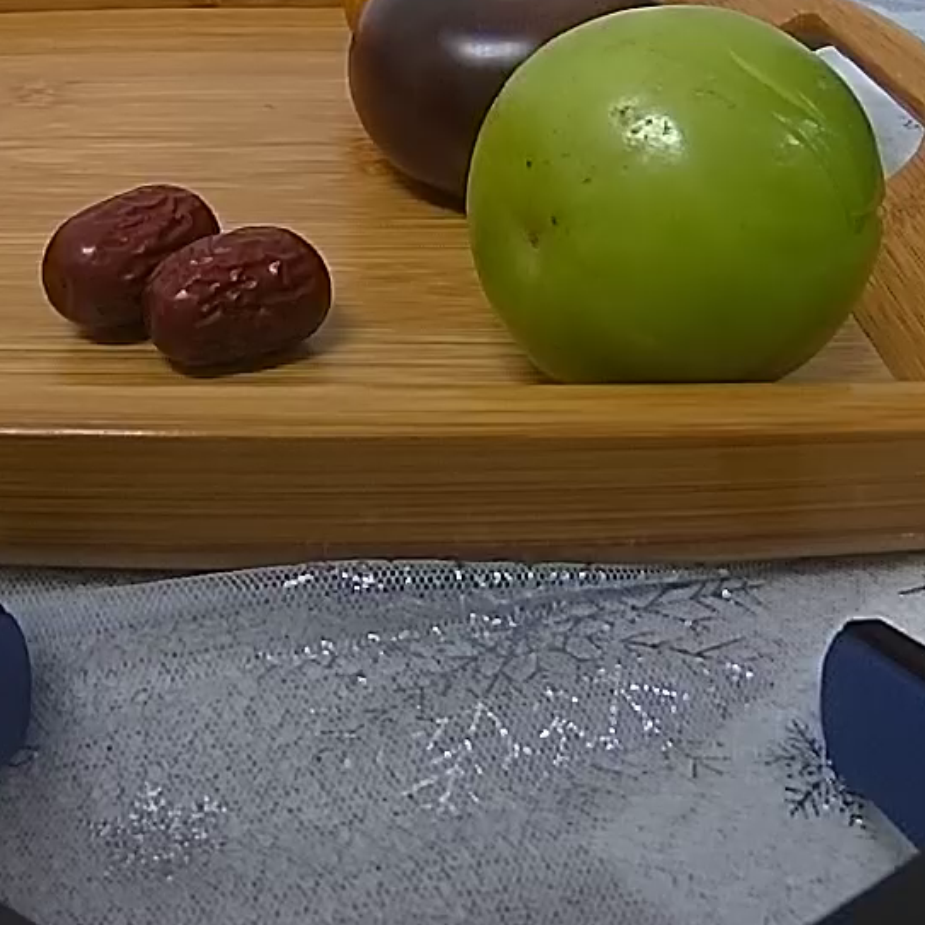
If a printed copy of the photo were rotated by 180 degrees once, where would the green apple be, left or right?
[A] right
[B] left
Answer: B
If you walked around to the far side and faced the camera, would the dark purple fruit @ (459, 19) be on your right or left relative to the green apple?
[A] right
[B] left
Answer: A
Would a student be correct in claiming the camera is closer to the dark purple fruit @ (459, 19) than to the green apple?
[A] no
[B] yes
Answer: A
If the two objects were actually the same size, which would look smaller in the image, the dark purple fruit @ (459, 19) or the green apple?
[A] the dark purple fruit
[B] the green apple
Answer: A
